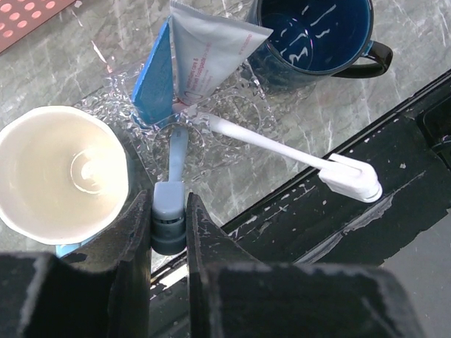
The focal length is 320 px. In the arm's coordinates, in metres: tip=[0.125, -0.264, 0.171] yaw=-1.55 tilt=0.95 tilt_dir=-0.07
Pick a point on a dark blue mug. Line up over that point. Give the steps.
Dark blue mug: pixel (317, 14)
Spot straight below the gripper: (173, 199)
Error right in the image ≈ 0.132 m
Error up in the image ≈ 0.155 m
Image right, in the arm's axes = (cos(yaw), sin(yaw)) = (cos(-1.55), sin(-1.55)) = (0.021, -1.000)
Image up, in the arm's axes = (-sin(yaw), cos(yaw)) = (1.000, 0.021)
Move = error right × image right + error up × image up = 0.132 × (0.021, -1.000) + 0.155 × (1.000, 0.021) = (0.158, -0.129) m
Goal = tip + move = (0.125, -0.264) + (0.158, -0.129) = (0.283, -0.393) m
Distance to move = √(0.158² + (-0.129)²) = 0.204 m
Lined up to begin with (within 0.02 m)? 0.204 ≥ 0.02, so no
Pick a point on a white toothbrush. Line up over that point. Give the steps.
White toothbrush: pixel (347, 174)
Spot straight below the gripper: (173, 199)
Error right in the image ≈ 0.092 m
Error up in the image ≈ 0.013 m
Image right, in the arm's axes = (cos(yaw), sin(yaw)) = (cos(-1.55), sin(-1.55)) = (0.021, -1.000)
Image up, in the arm's axes = (-sin(yaw), cos(yaw)) = (1.000, 0.021)
Move = error right × image right + error up × image up = 0.092 × (0.021, -1.000) + 0.013 × (1.000, 0.021) = (0.015, -0.092) m
Goal = tip + move = (0.125, -0.264) + (0.015, -0.092) = (0.140, -0.356) m
Distance to move = √(0.015² + (-0.092)²) = 0.093 m
Lined up to begin with (within 0.02 m)? 0.093 ≥ 0.02, so no
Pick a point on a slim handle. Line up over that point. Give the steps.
Slim handle: pixel (380, 52)
Spot straight below the gripper: (173, 199)
Error right in the image ≈ 0.162 m
Error up in the image ≈ 0.109 m
Image right, in the arm's axes = (cos(yaw), sin(yaw)) = (cos(-1.55), sin(-1.55)) = (0.021, -1.000)
Image up, in the arm's axes = (-sin(yaw), cos(yaw)) = (1.000, 0.021)
Move = error right × image right + error up × image up = 0.162 × (0.021, -1.000) + 0.109 × (1.000, 0.021) = (0.112, -0.160) m
Goal = tip + move = (0.125, -0.264) + (0.112, -0.160) = (0.237, -0.424) m
Distance to move = √(0.112² + (-0.160)²) = 0.195 m
Lined up to begin with (within 0.02 m)? 0.195 ≥ 0.02, so no
